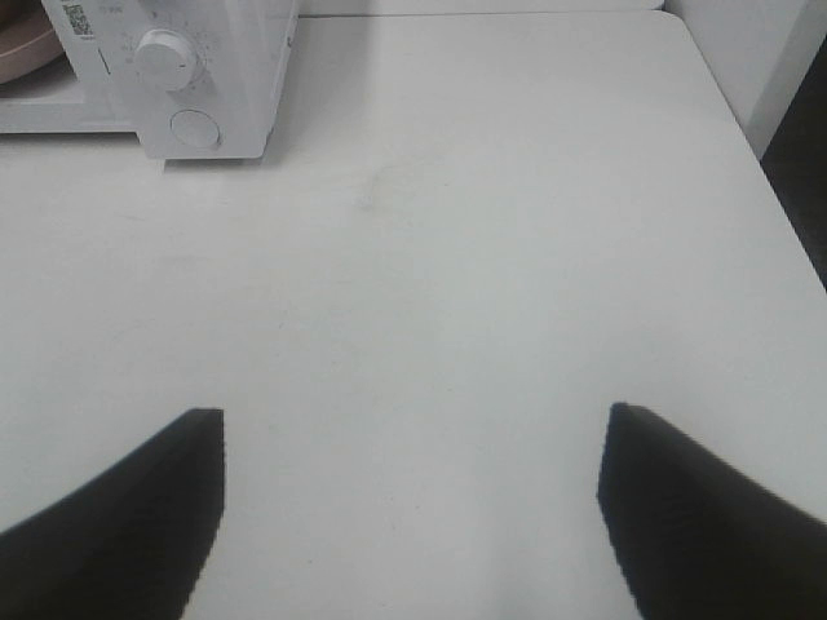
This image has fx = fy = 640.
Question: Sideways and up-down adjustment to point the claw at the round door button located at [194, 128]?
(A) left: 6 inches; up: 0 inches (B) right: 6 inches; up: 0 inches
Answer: (A)

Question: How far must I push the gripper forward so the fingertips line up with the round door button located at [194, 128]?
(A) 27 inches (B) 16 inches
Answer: (B)

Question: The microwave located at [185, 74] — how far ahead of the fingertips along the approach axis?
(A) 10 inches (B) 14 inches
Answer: (B)

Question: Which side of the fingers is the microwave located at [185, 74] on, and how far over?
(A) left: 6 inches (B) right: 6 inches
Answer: (A)

